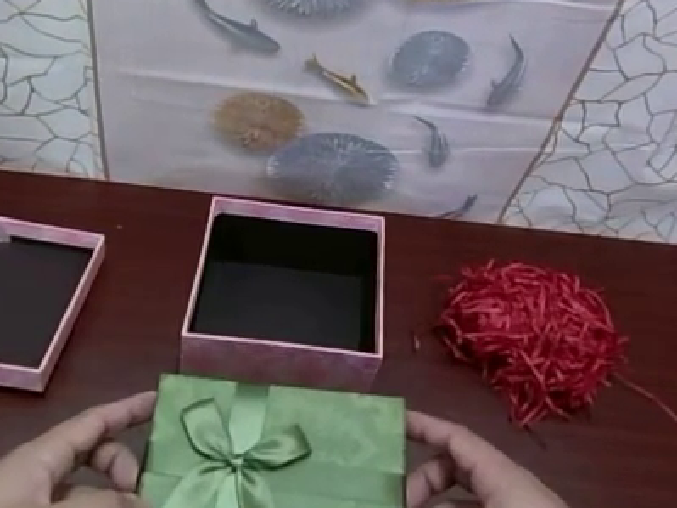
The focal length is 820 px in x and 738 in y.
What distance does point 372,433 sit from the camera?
1.678 ft

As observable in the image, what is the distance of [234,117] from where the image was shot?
700mm

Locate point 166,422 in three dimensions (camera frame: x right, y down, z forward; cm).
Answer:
(-9.9, 10.5, 49.5)

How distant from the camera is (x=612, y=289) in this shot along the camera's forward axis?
2.701 feet

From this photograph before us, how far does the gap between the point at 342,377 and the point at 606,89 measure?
1.086ft

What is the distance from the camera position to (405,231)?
0.882 m

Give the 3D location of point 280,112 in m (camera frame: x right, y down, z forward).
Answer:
(-0.050, -0.134, 0.693)

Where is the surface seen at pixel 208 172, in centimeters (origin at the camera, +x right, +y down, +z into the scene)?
(-12.4, -8.6, 77.4)

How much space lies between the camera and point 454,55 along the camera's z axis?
628 millimetres

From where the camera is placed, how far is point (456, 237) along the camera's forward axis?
871 mm

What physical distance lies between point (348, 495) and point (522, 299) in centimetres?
27.5

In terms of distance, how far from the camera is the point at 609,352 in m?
0.700

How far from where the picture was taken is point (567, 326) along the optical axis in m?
0.691

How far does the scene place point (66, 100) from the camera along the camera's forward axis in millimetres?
697
